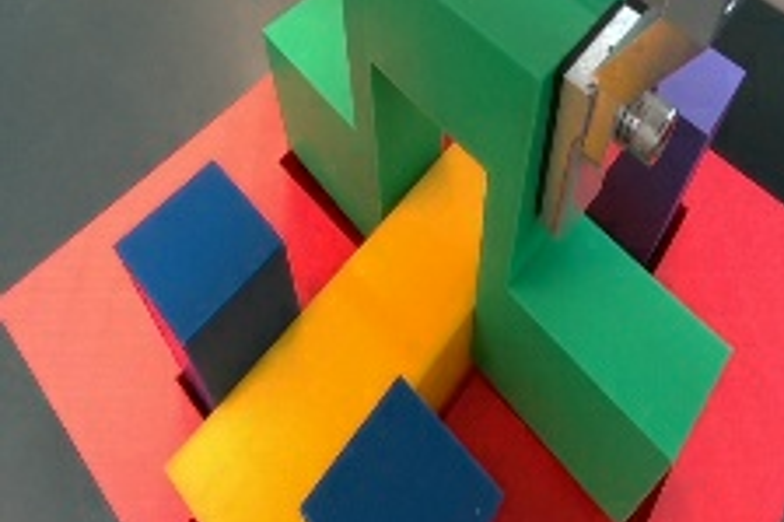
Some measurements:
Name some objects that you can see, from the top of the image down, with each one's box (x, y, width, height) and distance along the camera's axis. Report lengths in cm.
- purple block: [588, 49, 158, 221], 19.7 cm
- blue block: [116, 165, 182, 241], 13.4 cm

